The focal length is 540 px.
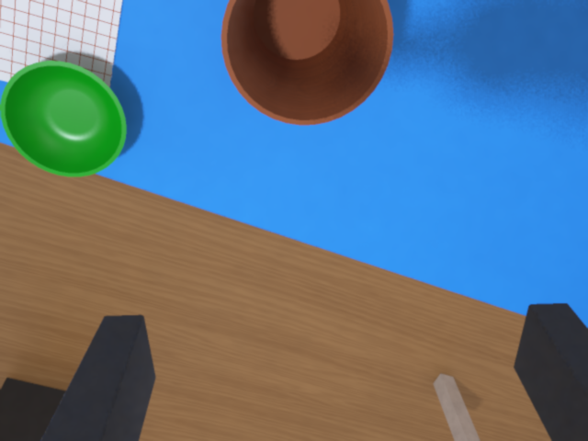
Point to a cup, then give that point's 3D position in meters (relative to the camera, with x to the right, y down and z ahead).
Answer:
(306,55), at (0.009, -0.113, 0.373)

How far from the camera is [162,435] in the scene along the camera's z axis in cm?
168.5

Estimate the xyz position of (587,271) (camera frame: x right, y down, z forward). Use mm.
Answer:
(263, 46, 487)

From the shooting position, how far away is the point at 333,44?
0.36 meters

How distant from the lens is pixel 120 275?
1.38 metres

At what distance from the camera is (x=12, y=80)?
347 mm

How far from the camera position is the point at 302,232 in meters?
0.45

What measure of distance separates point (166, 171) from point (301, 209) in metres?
0.11

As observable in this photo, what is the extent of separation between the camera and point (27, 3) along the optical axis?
34.8 centimetres

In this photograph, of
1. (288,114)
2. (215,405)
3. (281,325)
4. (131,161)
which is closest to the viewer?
(288,114)

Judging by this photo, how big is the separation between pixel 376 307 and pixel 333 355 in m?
0.20

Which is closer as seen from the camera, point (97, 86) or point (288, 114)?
point (288, 114)

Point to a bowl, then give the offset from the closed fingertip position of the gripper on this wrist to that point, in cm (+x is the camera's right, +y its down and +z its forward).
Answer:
(62, 118), offset (-17.2, -9.9, 26.2)

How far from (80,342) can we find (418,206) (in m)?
1.29

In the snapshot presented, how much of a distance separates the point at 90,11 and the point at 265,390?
1.42 m

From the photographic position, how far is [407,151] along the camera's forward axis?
41.8 cm

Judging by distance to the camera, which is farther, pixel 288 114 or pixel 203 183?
pixel 203 183

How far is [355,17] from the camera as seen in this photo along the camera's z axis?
333 millimetres

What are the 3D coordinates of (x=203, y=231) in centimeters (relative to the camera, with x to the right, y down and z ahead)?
(-22.2, 2.6, 133.1)
